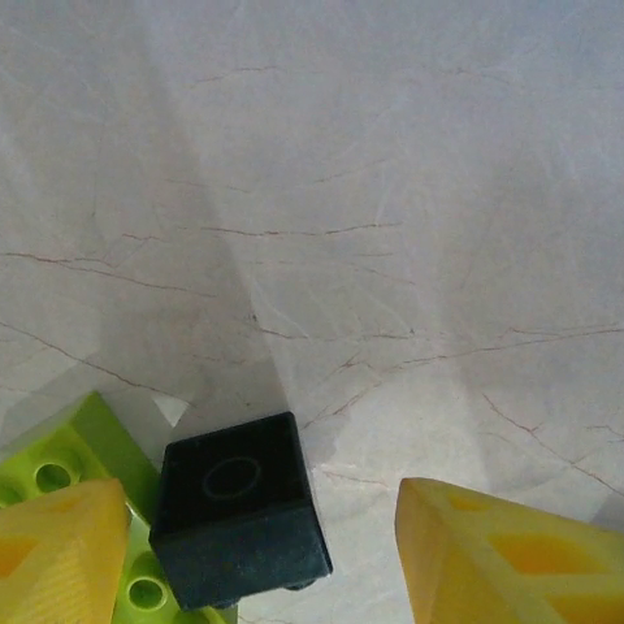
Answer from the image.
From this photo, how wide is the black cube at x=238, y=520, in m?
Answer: 0.03
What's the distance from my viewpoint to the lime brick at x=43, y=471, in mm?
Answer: 104
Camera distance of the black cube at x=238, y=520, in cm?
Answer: 9
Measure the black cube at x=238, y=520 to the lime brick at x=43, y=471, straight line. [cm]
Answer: 4
